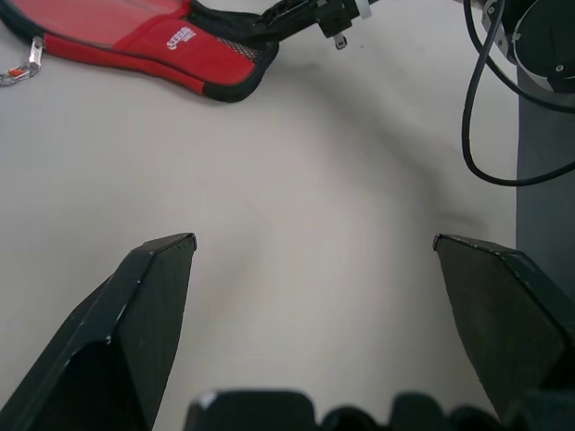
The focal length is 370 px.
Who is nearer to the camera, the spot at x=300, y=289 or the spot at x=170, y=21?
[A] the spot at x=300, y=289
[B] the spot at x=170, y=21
A
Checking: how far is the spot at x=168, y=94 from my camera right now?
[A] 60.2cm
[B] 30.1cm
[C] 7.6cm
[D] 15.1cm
B
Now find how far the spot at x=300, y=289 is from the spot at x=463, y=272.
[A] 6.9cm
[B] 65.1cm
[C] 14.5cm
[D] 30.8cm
C
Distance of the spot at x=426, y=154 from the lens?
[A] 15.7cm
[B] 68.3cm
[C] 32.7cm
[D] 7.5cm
C
